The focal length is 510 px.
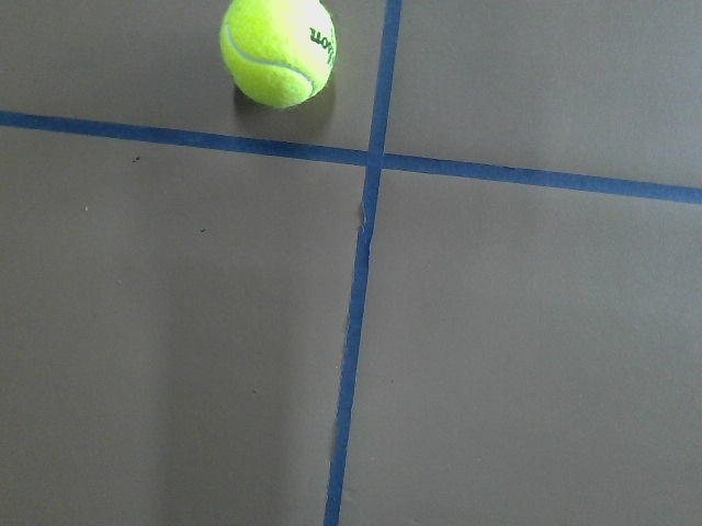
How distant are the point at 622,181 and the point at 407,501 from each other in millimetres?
259

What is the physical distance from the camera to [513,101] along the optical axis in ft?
1.09

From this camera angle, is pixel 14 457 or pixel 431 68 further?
pixel 14 457

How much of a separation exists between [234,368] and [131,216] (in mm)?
125

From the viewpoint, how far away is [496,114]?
0.33m

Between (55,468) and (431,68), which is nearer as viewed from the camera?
(431,68)

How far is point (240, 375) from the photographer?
1.139 feet

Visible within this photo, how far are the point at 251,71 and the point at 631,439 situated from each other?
338 millimetres

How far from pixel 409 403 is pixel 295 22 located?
24.7 centimetres

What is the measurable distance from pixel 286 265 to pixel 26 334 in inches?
7.37

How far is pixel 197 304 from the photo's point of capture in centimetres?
34.5

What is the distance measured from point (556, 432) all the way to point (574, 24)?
270 millimetres

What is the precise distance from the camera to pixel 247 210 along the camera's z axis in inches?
13.42

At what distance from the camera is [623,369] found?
0.34 meters

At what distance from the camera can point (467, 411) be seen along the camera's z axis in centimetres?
34.4

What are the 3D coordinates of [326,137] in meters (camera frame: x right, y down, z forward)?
(-0.017, -0.082, 0.337)

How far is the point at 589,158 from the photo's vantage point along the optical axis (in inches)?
13.09

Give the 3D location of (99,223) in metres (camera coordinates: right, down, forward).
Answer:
(-0.172, -0.026, 0.344)

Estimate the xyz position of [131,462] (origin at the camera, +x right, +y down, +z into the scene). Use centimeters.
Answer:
(-15.4, 14.1, 35.3)

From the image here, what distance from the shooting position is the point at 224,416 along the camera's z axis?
349 millimetres
